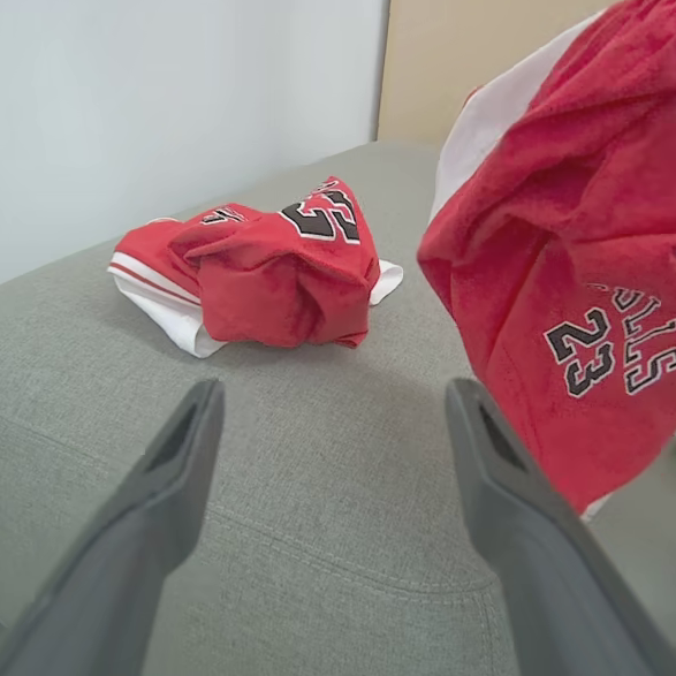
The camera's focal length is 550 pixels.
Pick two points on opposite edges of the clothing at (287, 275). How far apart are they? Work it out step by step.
Actual size ≈ 17.7 cm
Endpoints: (145, 310), (376, 254)
Size in the image = sqrt((376 - 145)^2 + (310 - 254)^2) = 238 px
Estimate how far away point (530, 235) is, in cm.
24.4
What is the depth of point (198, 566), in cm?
33.8
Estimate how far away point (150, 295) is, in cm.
41.6
